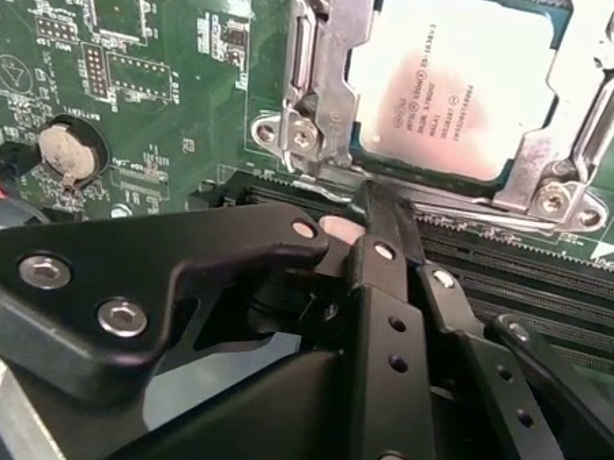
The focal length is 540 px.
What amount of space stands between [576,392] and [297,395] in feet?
0.194

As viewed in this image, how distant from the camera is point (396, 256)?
4.70 inches

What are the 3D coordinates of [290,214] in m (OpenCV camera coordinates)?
(-0.003, -0.003, 0.117)

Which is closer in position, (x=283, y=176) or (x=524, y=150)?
(x=524, y=150)

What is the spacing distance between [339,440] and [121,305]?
34 mm

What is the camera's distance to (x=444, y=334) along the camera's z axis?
0.103 m

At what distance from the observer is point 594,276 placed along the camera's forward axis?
154 mm

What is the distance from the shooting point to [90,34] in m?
0.162

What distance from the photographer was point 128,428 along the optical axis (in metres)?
0.069

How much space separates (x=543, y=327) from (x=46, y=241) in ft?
0.489

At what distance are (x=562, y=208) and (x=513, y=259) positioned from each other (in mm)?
24

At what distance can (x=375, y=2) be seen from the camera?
12.5 centimetres

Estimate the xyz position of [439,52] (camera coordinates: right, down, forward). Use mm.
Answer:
(31, -42, 126)

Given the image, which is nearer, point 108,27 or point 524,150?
point 524,150

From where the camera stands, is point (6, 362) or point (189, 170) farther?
point (189, 170)

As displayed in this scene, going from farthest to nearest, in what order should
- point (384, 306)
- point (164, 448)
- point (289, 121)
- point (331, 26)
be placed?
point (289, 121)
point (331, 26)
point (384, 306)
point (164, 448)

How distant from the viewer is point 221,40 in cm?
15.0

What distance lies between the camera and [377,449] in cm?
6.4

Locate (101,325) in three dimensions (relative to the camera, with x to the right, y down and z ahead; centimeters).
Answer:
(-2.6, 1.2, 6.9)

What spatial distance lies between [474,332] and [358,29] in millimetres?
76

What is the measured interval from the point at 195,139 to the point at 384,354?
0.369 ft

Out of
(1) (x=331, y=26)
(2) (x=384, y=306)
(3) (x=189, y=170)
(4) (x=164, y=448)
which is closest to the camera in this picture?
(4) (x=164, y=448)

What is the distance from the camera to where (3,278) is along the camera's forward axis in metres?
0.068
